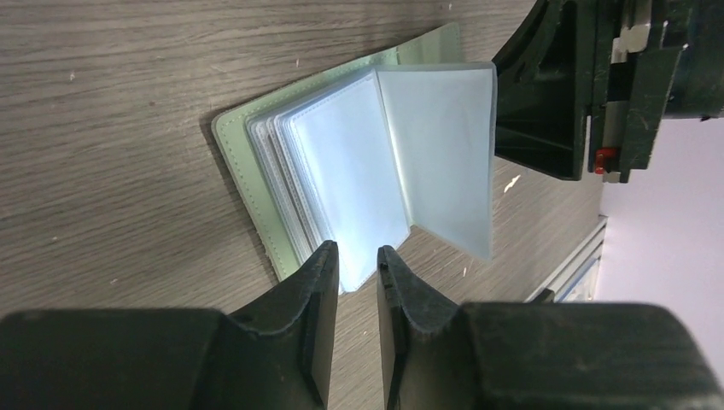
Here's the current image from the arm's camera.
Estimate the distance between the camera and the surface at <445, 291>.
Answer: About 28.8 centimeters from the camera.
Tell me how far into the scene the surface at <98, 179> sits, measured from the camera.
Answer: Roughly 11.9 centimeters from the viewpoint.
What's the z-distance of the surface at <235, 303> from the camera?
Answer: 16.4 centimeters, roughly.
From the camera, how far is the surface at <420, 48>?
Answer: Roughly 20.1 centimeters from the viewpoint.
Length of the straight line joining the surface at <420, 48> and the surface at <235, 303>?
Answer: Looks like 16.1 centimeters.
